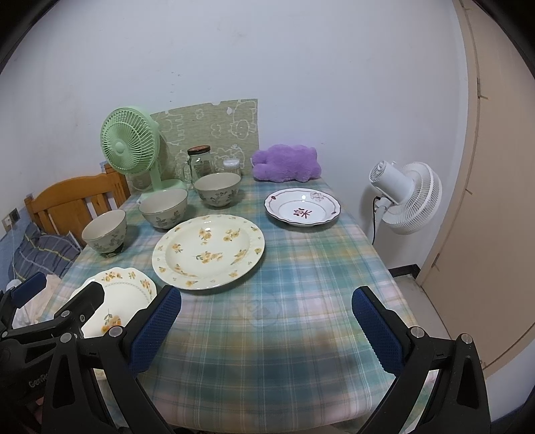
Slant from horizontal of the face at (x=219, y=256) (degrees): 4
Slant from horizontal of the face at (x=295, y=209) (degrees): 5
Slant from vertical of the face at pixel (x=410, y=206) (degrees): 28
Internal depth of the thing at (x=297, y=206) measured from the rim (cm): 2.7
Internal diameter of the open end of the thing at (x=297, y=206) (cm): 15.9
